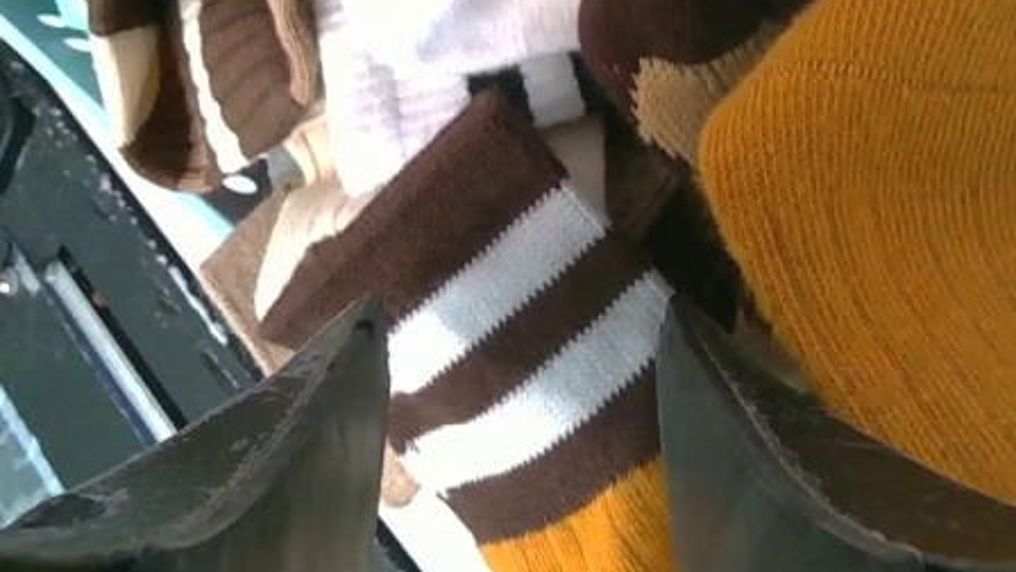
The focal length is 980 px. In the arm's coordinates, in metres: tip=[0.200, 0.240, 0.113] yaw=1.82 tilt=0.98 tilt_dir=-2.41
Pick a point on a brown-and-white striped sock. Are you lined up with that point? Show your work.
Brown-and-white striped sock: at (470, 230)
Spot straight below the gripper: (541, 313)
Offset right in the image ≈ -0.010 m
Offset up in the image ≈ 0.013 m
Image right, in the arm's axes = (cos(yaw), sin(yaw)) = (cos(1.82), sin(1.82)) = (-0.247, 0.969)
Image up, in the arm's axes = (-sin(yaw), cos(yaw)) = (-0.969, -0.247)
Move = offset right · image right + offset up · image up = -0.010 · (-0.247, 0.969) + 0.013 · (-0.969, -0.247) = (-0.010, -0.013) m
Target = tip + move = (0.200, 0.240) + (-0.010, -0.013) = (0.190, 0.227) m
Distance to move = √((-0.010)² + (-0.013)²) = 0.016 m
Lined up (within 0.02 m)? 0.016 < 0.02, so yes
